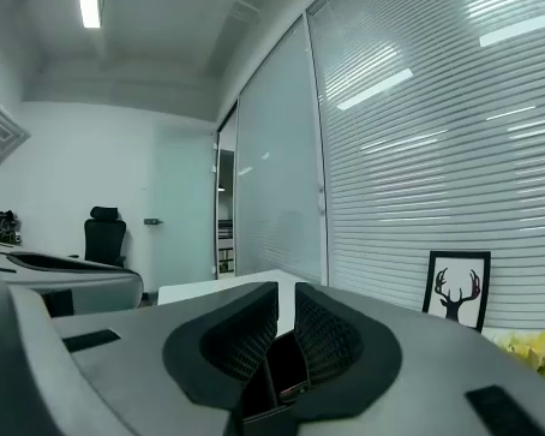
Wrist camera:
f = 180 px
i need the depth for pixel [209, 221] Answer: 252 centimeters
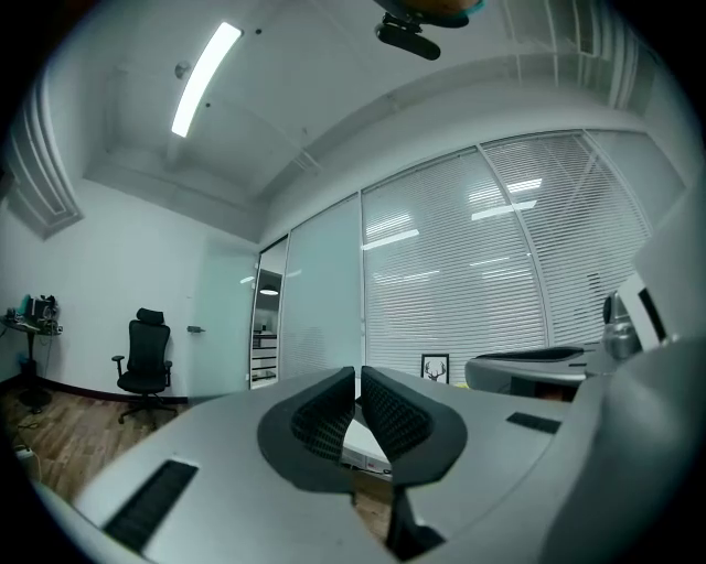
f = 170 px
i need the depth for pixel [269, 348] Answer: 258 centimeters
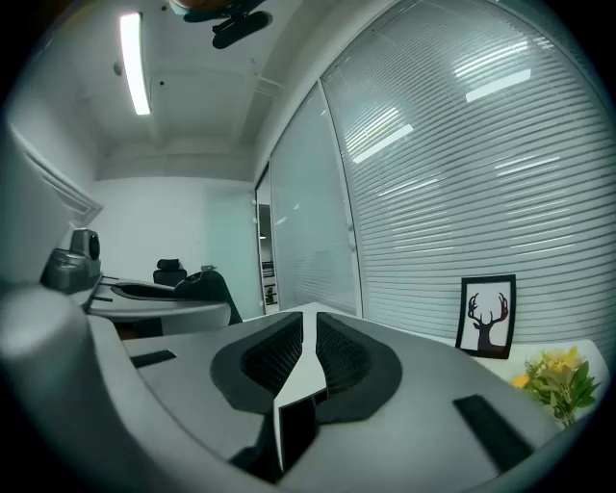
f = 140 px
i need the depth for pixel [221, 263] Answer: 210 centimeters
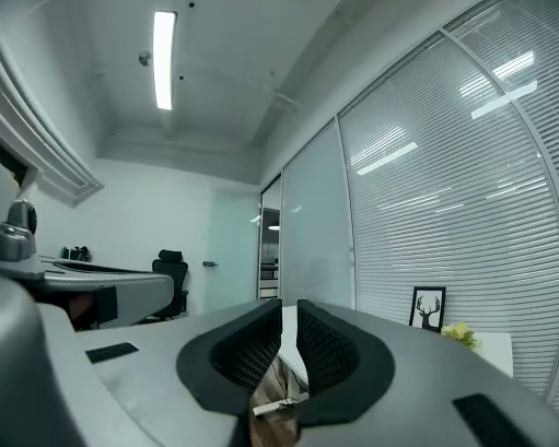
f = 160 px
i need the depth for pixel [329, 134] Answer: 138 centimeters
